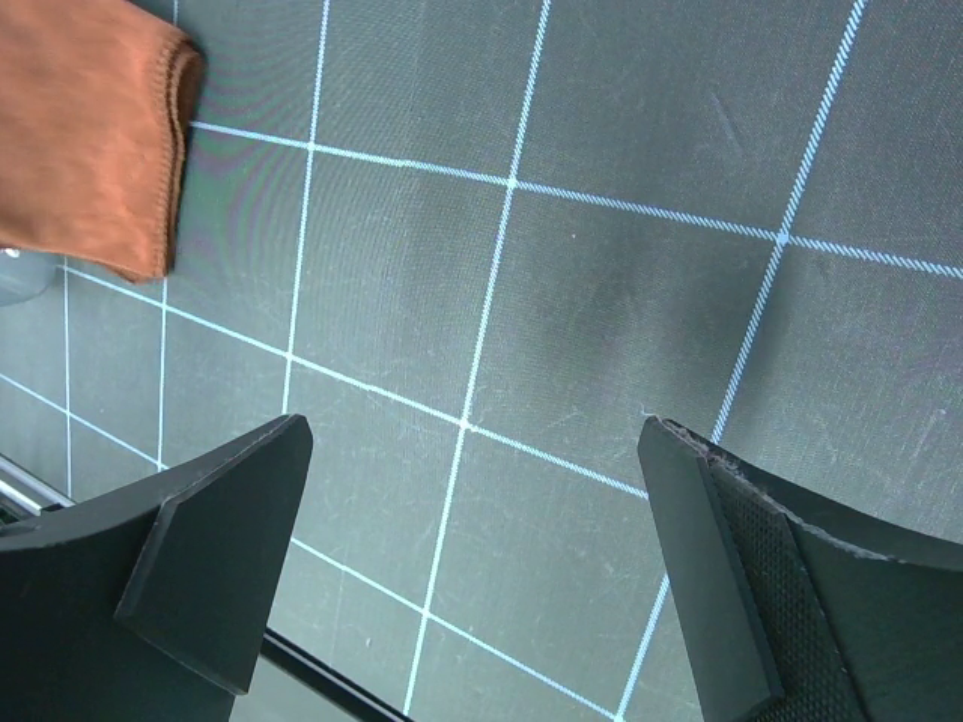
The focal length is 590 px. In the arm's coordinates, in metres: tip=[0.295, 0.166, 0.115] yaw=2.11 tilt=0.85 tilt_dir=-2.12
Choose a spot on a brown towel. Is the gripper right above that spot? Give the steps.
Brown towel: at (98, 75)
Going straight down, the gripper lands at: (595, 371)
Error right in the image ≈ -0.272 m
Error up in the image ≈ 0.144 m
Image right, in the arm's axes = (cos(yaw), sin(yaw)) = (cos(2.11), sin(2.11)) = (-0.513, 0.858)
Image up, in the arm's axes = (-sin(yaw), cos(yaw)) = (-0.858, -0.513)
Move = error right × image right + error up × image up = -0.272 × (-0.513, 0.858) + 0.144 × (-0.858, -0.513) = (0.016, -0.307) m
Target = tip + move = (0.295, 0.166) + (0.016, -0.307) = (0.311, -0.141) m
Distance to move = √(0.016² + (-0.307)²) = 0.307 m
Lined up (within 0.02 m)? 0.307 ≥ 0.02, so no
